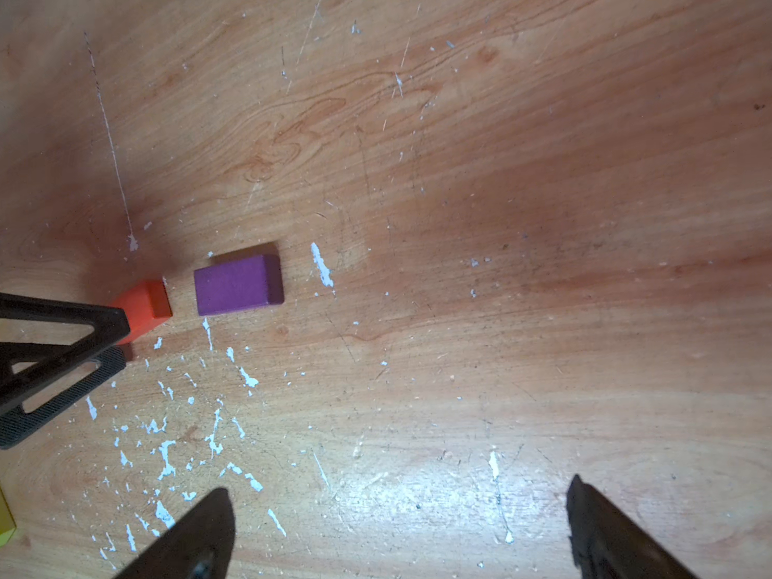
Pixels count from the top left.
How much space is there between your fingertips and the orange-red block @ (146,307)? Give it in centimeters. 24.1 centimeters
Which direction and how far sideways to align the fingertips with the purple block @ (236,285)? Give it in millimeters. Left: 104 millimeters
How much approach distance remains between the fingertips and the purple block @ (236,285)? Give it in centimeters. 13.7 centimeters
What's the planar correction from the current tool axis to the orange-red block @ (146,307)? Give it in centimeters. Left: 18.2 centimeters; down: 2.4 centimeters
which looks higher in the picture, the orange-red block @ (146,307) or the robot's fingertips The orange-red block @ (146,307)
